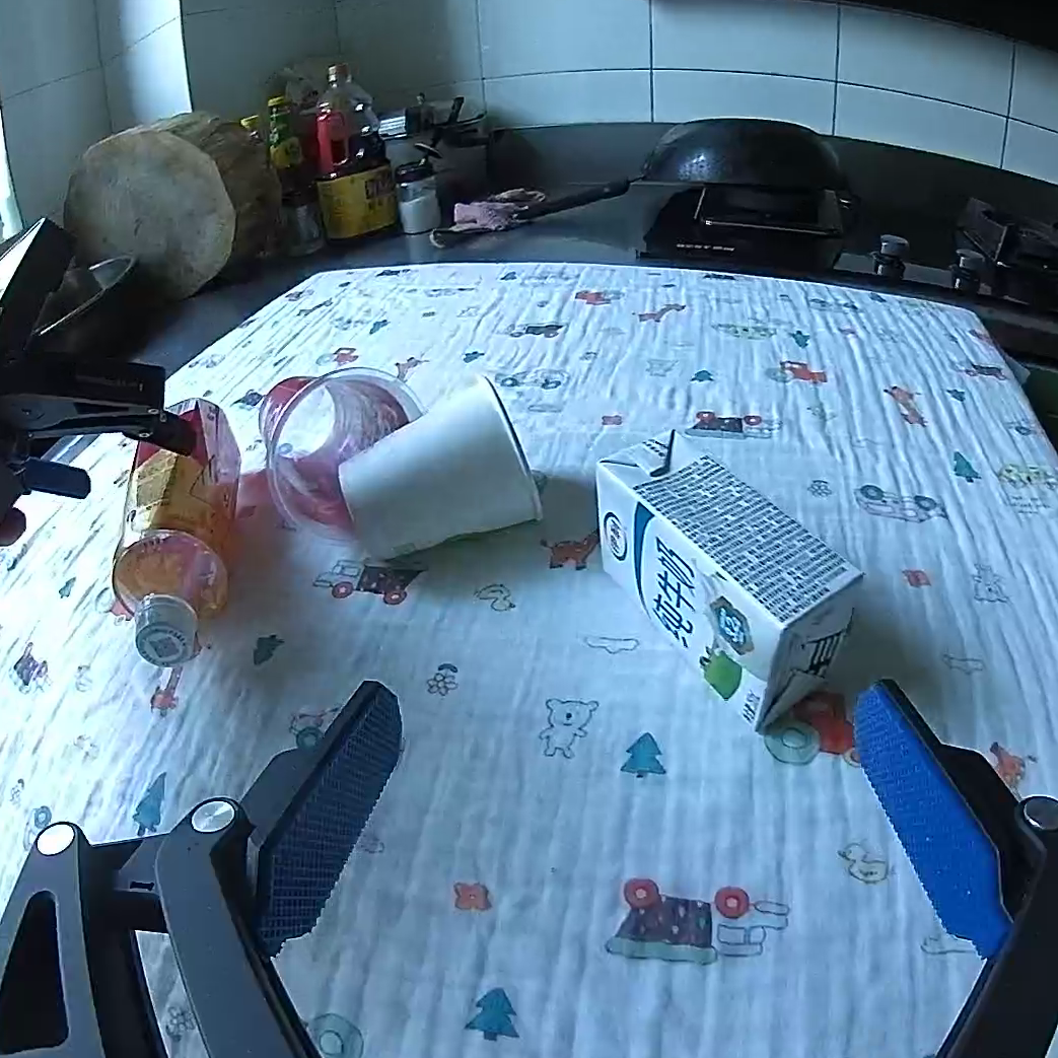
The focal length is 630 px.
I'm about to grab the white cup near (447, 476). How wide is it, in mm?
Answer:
59 mm.
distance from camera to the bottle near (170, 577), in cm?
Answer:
23.6 cm.
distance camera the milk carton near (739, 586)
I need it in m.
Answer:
0.199 m.
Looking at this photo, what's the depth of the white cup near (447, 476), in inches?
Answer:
10.9 in.
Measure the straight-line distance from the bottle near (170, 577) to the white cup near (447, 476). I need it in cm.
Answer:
14.5 cm.
